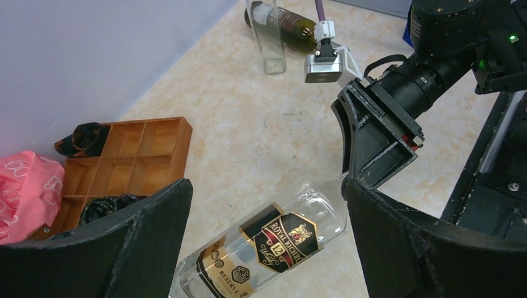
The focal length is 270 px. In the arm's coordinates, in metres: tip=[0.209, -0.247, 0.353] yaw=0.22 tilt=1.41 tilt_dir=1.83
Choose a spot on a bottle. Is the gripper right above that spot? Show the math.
Bottle: at (277, 237)
Where the gripper would land: (296, 238)
Error right in the picture ≈ -0.018 m
Error up in the picture ≈ 0.000 m
Picture right, in the arm's axes = (cos(yaw), sin(yaw)) = (cos(0.22), sin(0.22)) = (0.976, 0.218)
Picture up, in the arm's axes = (-sin(yaw), cos(yaw)) = (-0.218, 0.976)
Move = error right * picture right + error up * picture up = -0.018 * (0.976, 0.218) + 0.000 * (-0.218, 0.976) = (-0.018, -0.004) m
New position = tip + move = (0.209, -0.247) + (-0.018, -0.004) = (0.191, -0.251) m
Length of the move = sqrt((-0.018)^2 + (-0.004)^2) = 0.018 m
Lined up (within 0.02 m)? 0.018 < 0.02, so yes
